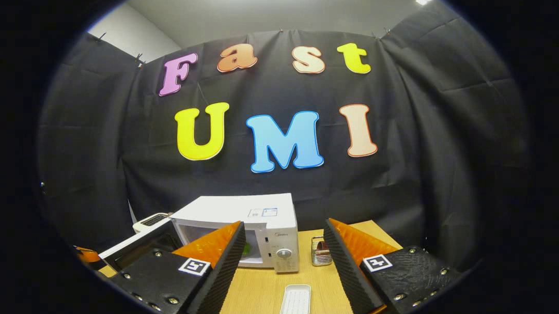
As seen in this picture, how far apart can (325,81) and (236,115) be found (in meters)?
0.486

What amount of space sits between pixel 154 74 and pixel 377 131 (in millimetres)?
1380

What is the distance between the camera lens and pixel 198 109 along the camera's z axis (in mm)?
722

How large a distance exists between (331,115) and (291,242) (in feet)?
2.122

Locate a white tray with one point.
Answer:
[296, 301]

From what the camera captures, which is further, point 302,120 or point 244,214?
point 302,120

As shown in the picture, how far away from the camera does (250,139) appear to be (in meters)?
0.741

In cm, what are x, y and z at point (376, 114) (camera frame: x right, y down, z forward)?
(51.0, -24.9, 73.8)

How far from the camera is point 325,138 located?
0.748 meters

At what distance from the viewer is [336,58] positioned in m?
0.746

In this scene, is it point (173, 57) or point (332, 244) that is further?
point (173, 57)

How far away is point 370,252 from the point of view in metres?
0.079

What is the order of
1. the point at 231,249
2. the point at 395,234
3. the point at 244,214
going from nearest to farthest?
the point at 231,249 < the point at 244,214 < the point at 395,234

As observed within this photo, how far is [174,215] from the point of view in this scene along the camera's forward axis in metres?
0.438

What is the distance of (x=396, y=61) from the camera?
2.195 ft

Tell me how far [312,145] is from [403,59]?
0.857 m

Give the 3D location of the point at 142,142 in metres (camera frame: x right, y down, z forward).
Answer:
(-0.791, -0.087, 0.709)

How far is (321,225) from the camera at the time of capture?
724 millimetres
